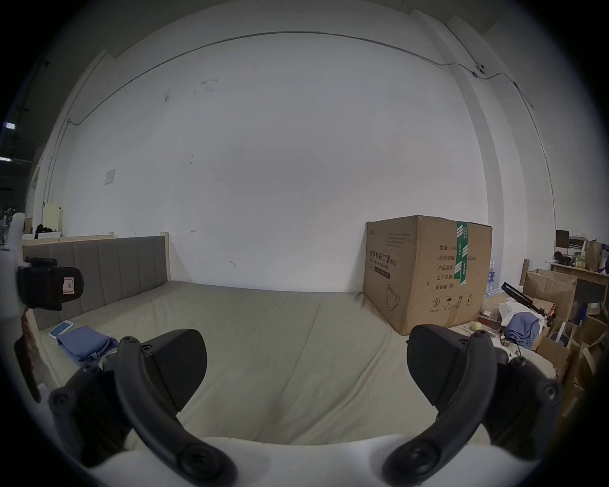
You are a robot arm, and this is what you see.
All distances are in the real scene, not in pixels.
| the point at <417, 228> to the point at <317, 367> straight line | 59.6 centimeters |
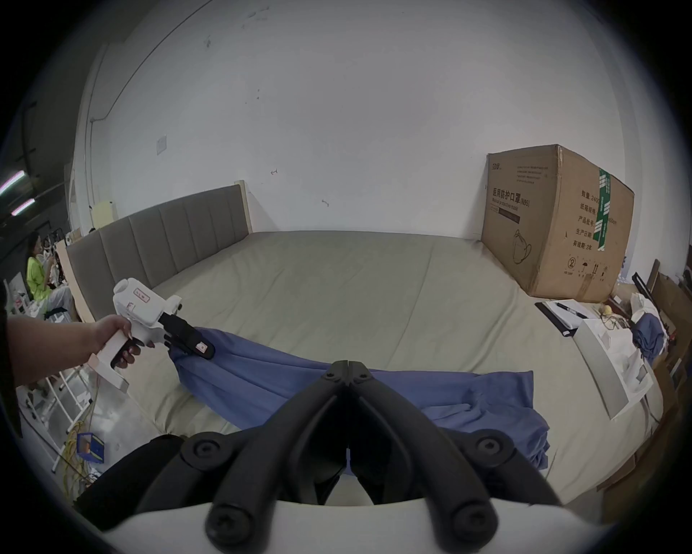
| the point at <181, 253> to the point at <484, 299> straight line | 127.4 centimeters |
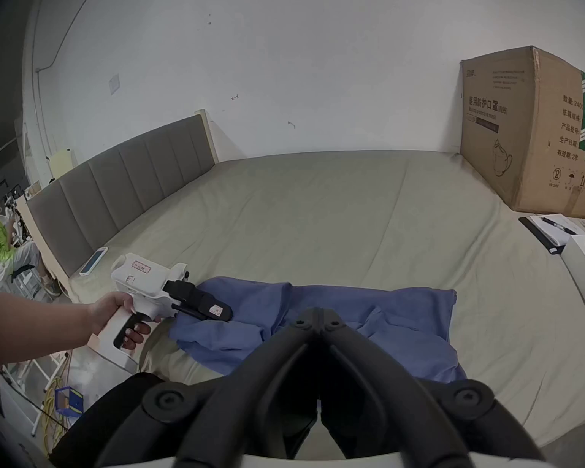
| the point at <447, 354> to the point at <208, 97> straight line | 158.2 centimeters |
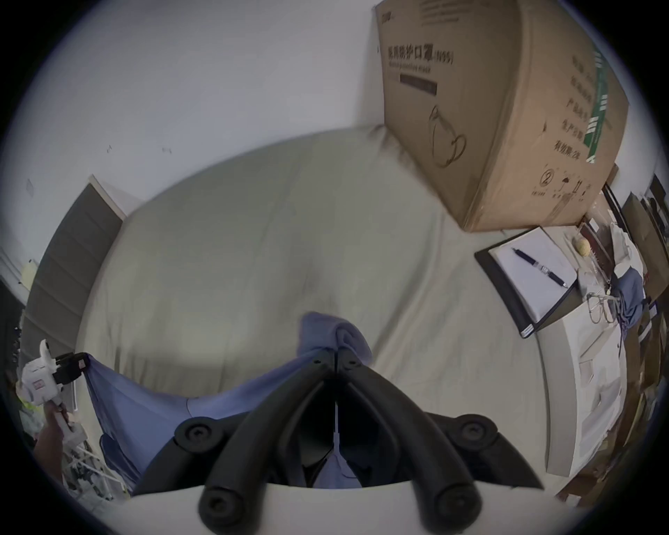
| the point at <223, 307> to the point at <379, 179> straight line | 41.3 centimeters |
